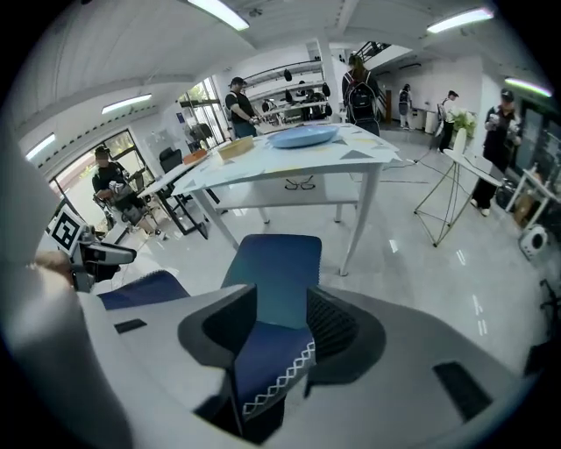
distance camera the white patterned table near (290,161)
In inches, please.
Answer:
Approx. 11.8 in
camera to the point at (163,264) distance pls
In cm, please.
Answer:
Approx. 123.7 cm
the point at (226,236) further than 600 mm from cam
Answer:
Yes
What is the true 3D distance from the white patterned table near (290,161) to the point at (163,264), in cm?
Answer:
Approx. 183.8 cm
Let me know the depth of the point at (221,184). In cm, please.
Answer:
Approx. 35.1 cm
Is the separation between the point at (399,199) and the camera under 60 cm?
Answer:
No
